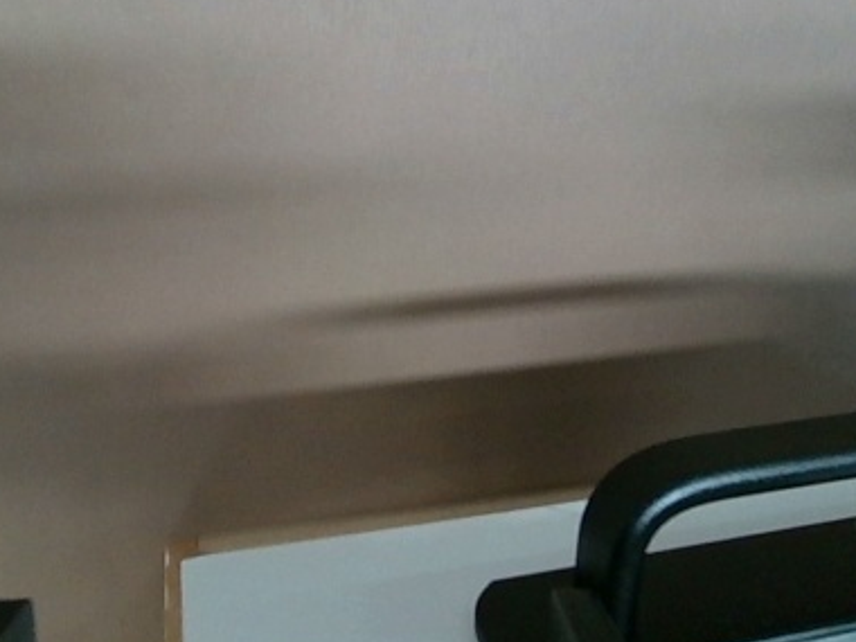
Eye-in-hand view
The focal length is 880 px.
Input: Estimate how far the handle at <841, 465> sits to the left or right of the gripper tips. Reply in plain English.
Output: Seen from the wrist camera, the handle at <841, 465> is offset from the fingertips by 4.7 in to the right.
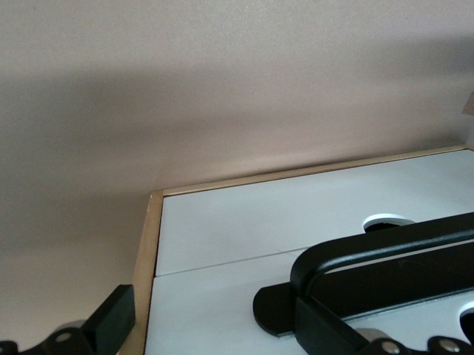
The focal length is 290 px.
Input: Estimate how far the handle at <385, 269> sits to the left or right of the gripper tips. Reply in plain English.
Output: Seen from the wrist camera, the handle at <385, 269> is offset from the fingertips by 3.5 in to the right.
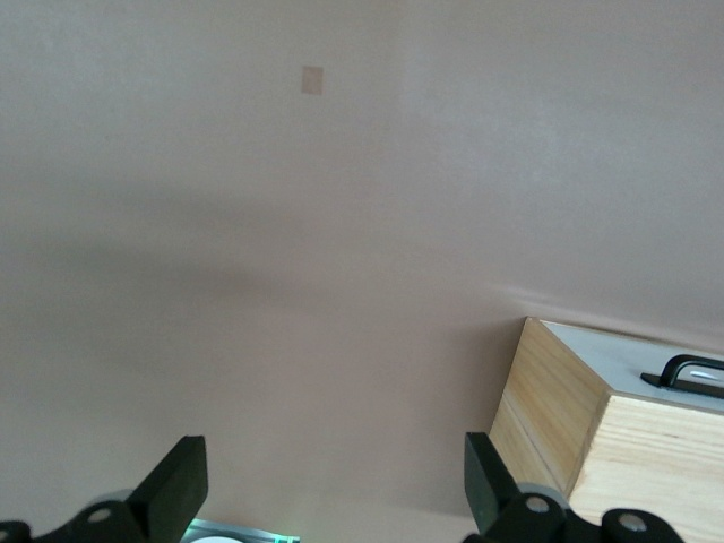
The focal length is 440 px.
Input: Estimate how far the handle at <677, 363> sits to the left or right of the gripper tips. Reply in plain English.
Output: Seen from the wrist camera, the handle at <677, 363> is offset from the fingertips by 12.5 in to the right.
